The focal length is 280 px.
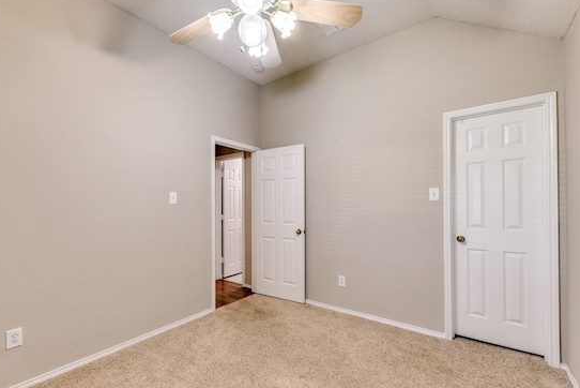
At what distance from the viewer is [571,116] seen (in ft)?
6.46

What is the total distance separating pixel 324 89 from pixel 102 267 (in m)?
2.82

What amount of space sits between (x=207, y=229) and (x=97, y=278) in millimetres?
1114

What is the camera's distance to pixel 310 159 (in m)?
3.30

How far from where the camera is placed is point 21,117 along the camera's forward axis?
5.65ft

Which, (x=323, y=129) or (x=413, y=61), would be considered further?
(x=323, y=129)

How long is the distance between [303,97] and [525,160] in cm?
221

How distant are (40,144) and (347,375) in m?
2.64

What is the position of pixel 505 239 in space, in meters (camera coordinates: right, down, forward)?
(1.74, 0.38, 2.32)

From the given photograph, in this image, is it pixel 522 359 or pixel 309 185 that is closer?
pixel 522 359

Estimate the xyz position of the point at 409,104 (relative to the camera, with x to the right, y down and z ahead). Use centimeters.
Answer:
(111, -83, 270)

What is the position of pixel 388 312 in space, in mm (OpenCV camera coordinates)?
(969, 1173, 2731)

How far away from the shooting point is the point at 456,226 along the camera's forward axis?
2517mm

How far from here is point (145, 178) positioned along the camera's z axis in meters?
2.42

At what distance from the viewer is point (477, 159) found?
2.44 meters

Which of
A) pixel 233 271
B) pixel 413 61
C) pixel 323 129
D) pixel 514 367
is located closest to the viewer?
pixel 514 367

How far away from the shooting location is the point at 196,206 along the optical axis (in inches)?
113

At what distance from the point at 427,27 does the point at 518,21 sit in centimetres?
70

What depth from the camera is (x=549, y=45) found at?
2.16 m

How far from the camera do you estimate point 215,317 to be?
2.81 m

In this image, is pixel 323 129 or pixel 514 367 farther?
pixel 323 129

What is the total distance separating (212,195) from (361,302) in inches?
77.6

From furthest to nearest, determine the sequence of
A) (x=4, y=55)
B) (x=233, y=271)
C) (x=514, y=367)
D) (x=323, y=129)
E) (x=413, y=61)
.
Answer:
(x=233, y=271) → (x=323, y=129) → (x=413, y=61) → (x=514, y=367) → (x=4, y=55)
